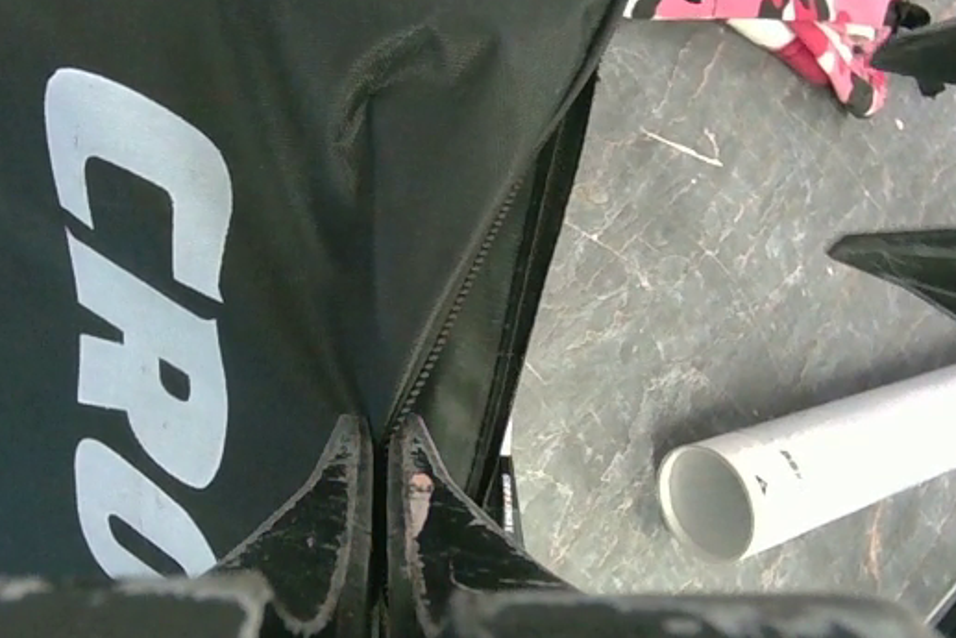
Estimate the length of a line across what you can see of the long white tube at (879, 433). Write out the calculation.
Actual size ≈ 6.0 cm
Opposite edges: (868, 393), (897, 490)
Size in pixels = √((897 − 868)² + (490 − 393)²) = 101 px
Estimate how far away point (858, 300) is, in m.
0.561
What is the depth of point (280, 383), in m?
0.156
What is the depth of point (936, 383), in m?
0.526
